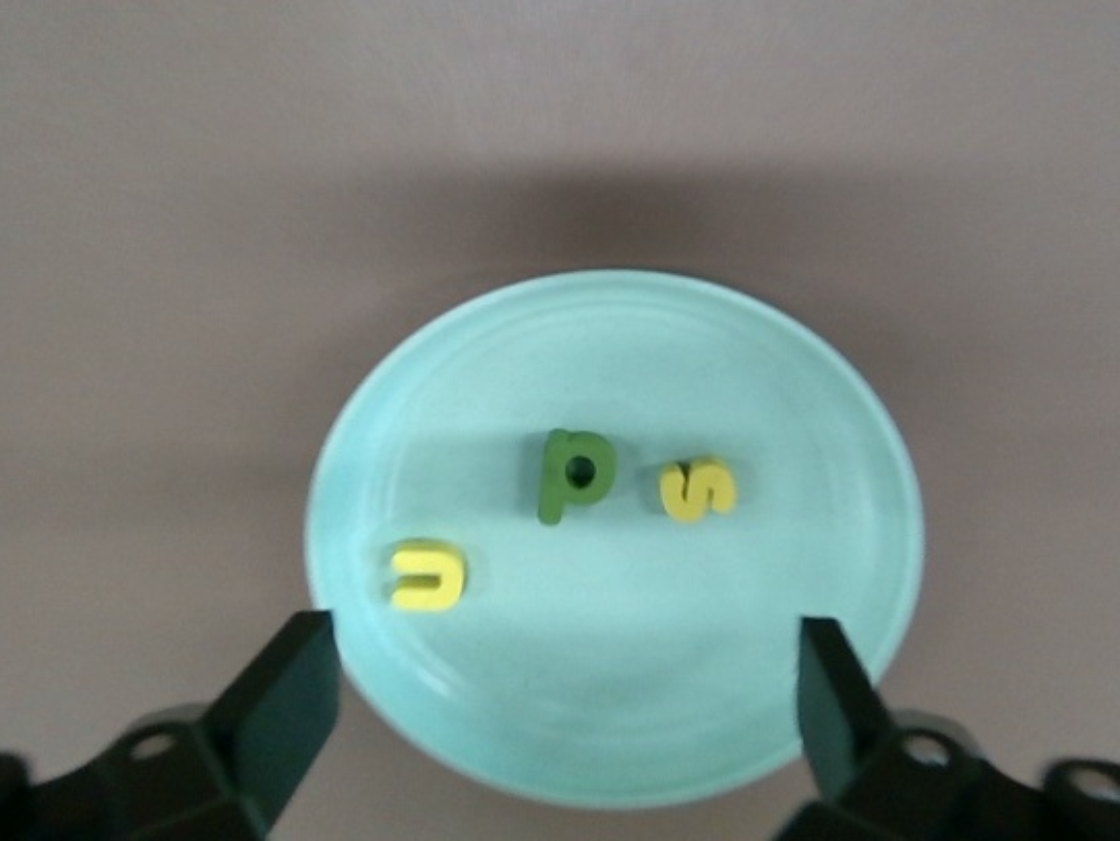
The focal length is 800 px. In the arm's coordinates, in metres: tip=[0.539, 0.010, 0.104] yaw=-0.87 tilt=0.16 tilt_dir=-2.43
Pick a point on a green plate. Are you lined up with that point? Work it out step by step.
Green plate: pixel (831, 425)
Spot straight below the gripper: (590, 446)
Error right in the image ≈ 0.077 m
Error up in the image ≈ 0.007 m
Image right, in the arm's axes = (cos(yaw), sin(yaw)) = (cos(-0.87), sin(-0.87)) = (0.645, -0.764)
Image up, in the arm's axes = (-sin(yaw), cos(yaw)) = (0.764, 0.645)
Move = error right × image right + error up × image up = 0.077 × (0.645, -0.764) + 0.007 × (0.764, 0.645) = (0.055, -0.054) m
New position = tip + move = (0.539, 0.010) + (0.055, -0.054) = (0.594, -0.044) m
Length of the move = √(0.055² + (-0.054)²) = 0.077 m
Lined up (within 0.02 m)? 0.077 ≥ 0.02, so no
